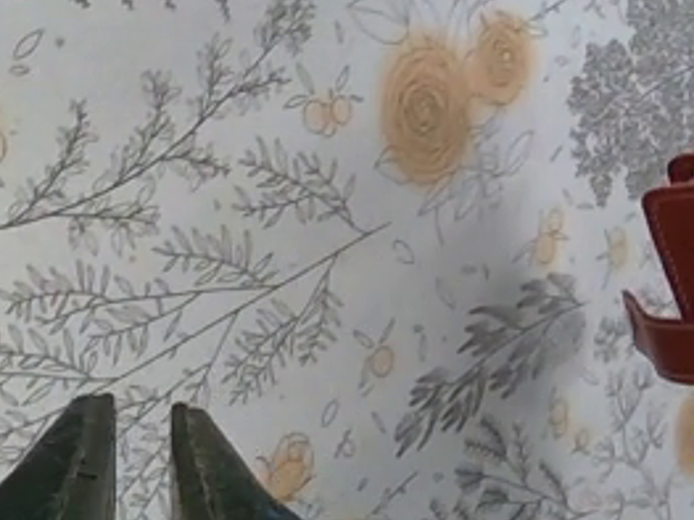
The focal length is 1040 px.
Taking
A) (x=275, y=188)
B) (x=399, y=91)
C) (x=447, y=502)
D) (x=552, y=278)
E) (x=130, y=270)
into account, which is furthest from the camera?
(x=552, y=278)

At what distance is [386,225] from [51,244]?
0.12m

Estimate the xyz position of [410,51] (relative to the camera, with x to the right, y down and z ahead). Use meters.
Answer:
(0.018, -0.062, 0.320)

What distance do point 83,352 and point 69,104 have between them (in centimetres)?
5.8

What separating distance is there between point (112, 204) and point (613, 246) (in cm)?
22.7

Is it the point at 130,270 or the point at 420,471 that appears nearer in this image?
the point at 130,270

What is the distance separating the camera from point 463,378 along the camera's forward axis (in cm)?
34.7

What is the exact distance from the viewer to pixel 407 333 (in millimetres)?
326

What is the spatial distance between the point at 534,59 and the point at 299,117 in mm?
112

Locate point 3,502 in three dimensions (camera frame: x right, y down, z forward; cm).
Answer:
(-3.4, 2.4, 9.7)

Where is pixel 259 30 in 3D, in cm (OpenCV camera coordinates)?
(-2.3, -6.1, 27.6)

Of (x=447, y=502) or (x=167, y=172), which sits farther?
(x=447, y=502)

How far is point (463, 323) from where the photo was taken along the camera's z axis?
34.6cm

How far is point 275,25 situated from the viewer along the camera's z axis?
28.0cm

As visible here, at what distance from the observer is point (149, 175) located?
25.2 cm

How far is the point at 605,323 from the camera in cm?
40.9

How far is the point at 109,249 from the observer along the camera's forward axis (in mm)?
244

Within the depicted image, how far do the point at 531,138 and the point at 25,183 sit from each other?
196 millimetres

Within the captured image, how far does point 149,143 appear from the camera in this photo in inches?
9.90

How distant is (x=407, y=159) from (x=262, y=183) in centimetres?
5.9

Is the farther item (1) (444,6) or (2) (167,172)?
(1) (444,6)

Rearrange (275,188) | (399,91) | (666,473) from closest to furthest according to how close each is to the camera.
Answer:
(275,188) < (399,91) < (666,473)

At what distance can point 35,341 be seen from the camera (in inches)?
9.03
